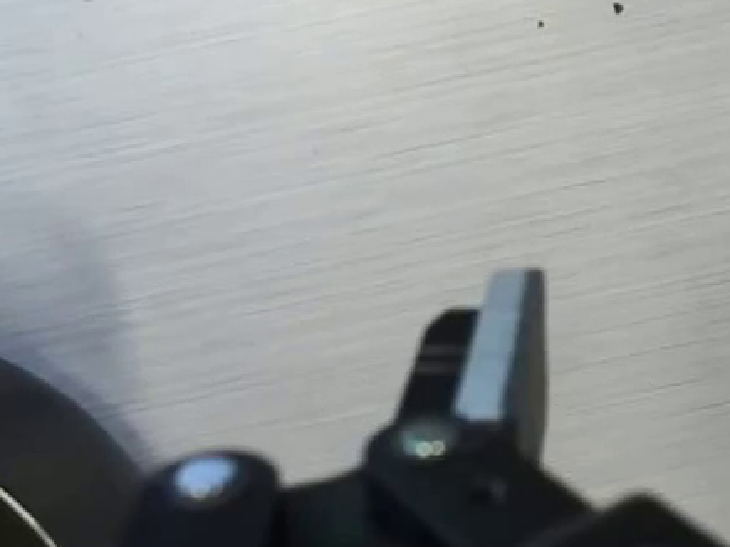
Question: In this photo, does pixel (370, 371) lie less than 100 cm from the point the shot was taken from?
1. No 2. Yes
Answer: 2. Yes

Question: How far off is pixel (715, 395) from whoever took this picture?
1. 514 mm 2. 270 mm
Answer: 1. 514 mm

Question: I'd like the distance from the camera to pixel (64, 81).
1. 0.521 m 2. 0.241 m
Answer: 1. 0.521 m

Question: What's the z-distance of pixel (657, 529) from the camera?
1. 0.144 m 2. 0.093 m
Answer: 2. 0.093 m

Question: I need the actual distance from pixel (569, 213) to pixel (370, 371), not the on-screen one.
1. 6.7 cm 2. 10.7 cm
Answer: 2. 10.7 cm

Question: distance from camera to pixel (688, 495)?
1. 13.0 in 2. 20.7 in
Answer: 2. 20.7 in

